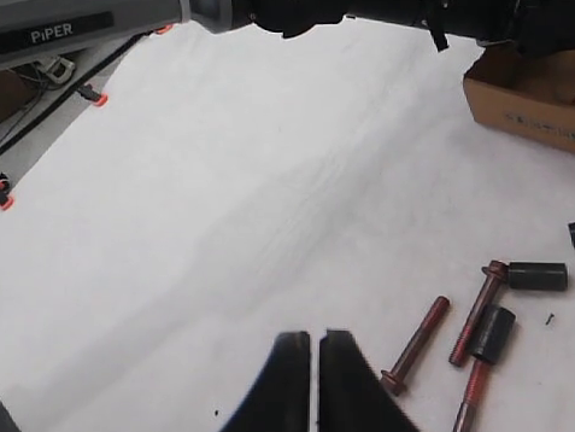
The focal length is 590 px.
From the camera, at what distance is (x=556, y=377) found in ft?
1.15

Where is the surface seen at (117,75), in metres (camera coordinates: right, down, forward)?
(-0.219, -0.181, 0.770)

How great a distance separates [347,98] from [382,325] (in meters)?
0.23

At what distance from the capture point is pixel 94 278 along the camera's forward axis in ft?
1.92

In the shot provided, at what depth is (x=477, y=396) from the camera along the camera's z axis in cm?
36.1

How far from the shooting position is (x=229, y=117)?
2.030 ft

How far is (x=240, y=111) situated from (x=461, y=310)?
324mm

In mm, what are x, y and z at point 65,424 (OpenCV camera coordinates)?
(-183, 172, 510)

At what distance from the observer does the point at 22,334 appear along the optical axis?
0.59 metres

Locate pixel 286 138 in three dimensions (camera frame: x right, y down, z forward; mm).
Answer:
(-1, -74, 564)

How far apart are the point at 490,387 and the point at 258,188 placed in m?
0.27

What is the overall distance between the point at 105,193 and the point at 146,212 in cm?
7.6

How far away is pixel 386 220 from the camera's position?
1.519 feet

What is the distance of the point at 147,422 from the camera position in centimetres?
47.2

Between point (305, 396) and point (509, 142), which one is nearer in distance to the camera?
point (305, 396)

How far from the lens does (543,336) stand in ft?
1.20

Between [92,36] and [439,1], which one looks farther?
[439,1]

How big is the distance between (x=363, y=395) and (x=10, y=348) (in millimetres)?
578

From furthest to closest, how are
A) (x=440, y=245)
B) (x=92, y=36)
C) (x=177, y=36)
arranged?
(x=177, y=36) > (x=440, y=245) > (x=92, y=36)

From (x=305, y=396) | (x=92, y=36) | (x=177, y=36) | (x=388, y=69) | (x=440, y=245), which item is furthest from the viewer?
(x=177, y=36)

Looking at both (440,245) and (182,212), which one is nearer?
(440,245)

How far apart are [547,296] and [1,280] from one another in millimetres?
546

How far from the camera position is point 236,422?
8.6 centimetres
